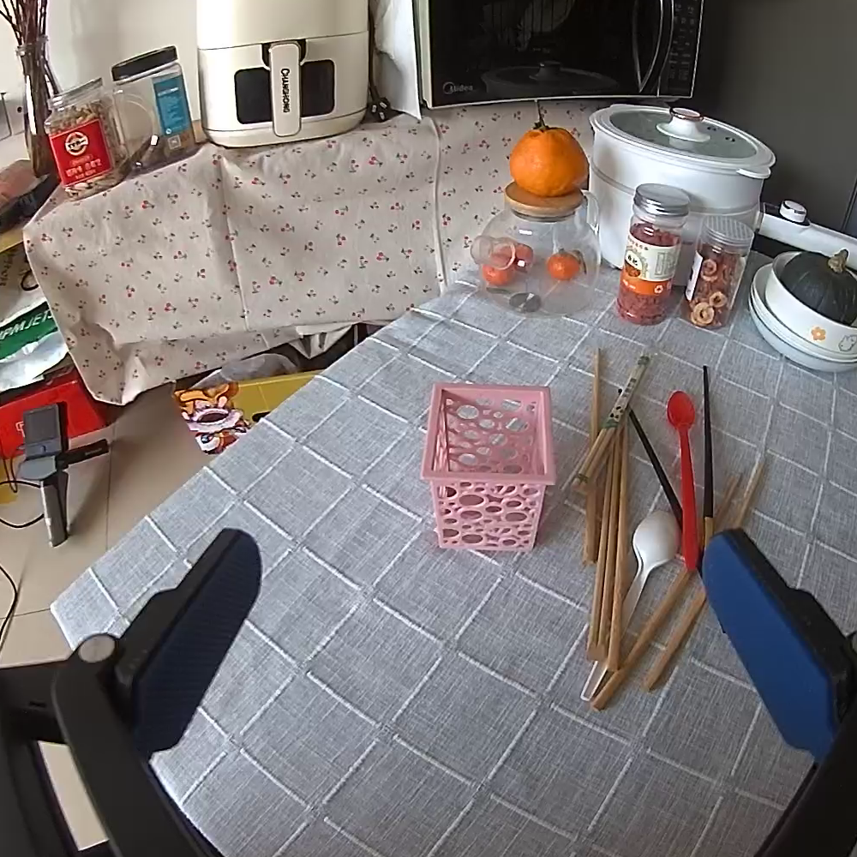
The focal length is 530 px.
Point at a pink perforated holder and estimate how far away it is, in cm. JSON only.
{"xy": [505, 494], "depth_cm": 31.0}
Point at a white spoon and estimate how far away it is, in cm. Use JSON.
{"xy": [657, 532], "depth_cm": 36.3}
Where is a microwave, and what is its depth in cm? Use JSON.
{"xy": [519, 9], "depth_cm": 53.9}
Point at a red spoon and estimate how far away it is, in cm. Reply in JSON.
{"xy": [681, 416], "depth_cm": 45.3}
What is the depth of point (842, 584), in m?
0.328
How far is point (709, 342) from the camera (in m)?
0.538
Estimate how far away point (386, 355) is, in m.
0.518
